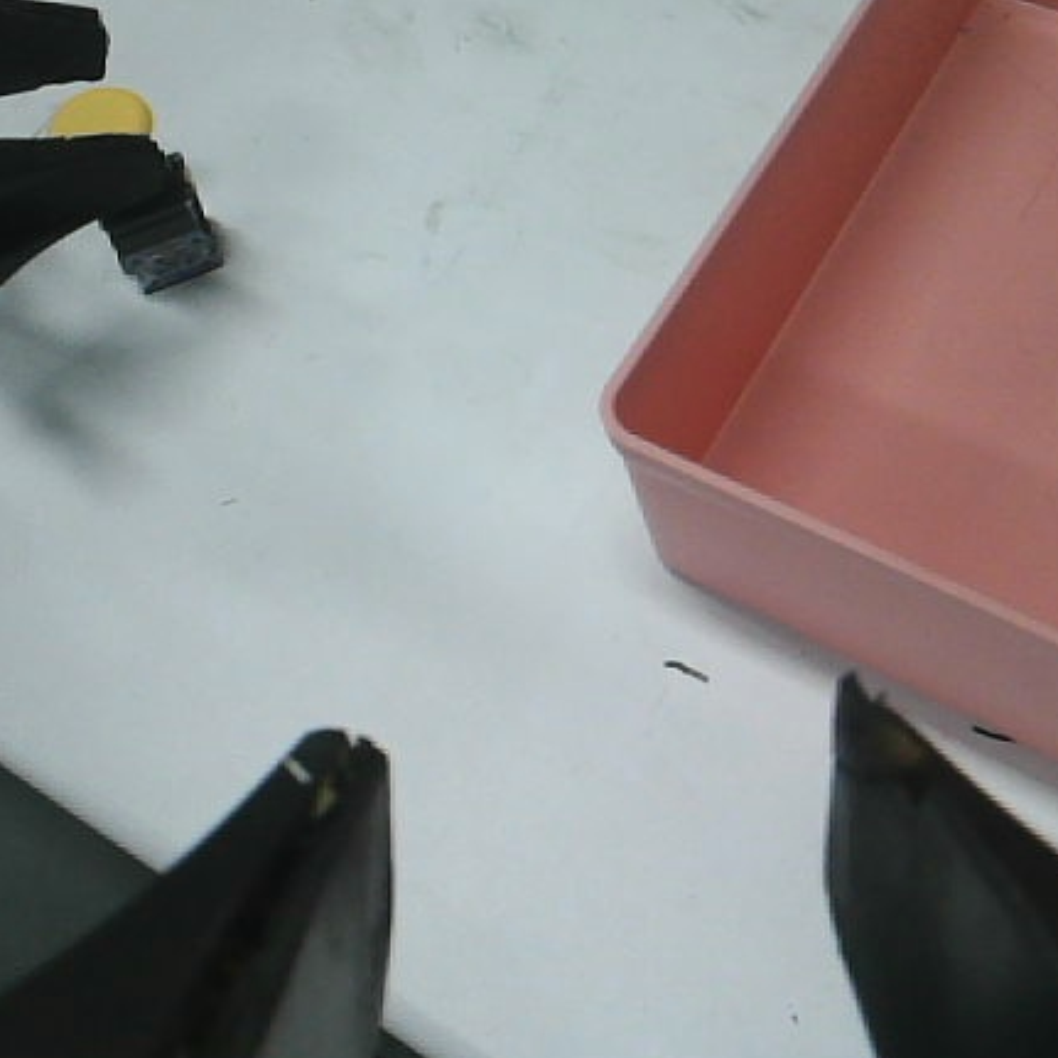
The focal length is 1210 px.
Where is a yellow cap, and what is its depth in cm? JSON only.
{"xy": [101, 111], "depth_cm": 42.9}
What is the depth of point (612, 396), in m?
0.329
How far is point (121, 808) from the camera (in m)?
0.392
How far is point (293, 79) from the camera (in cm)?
53.6
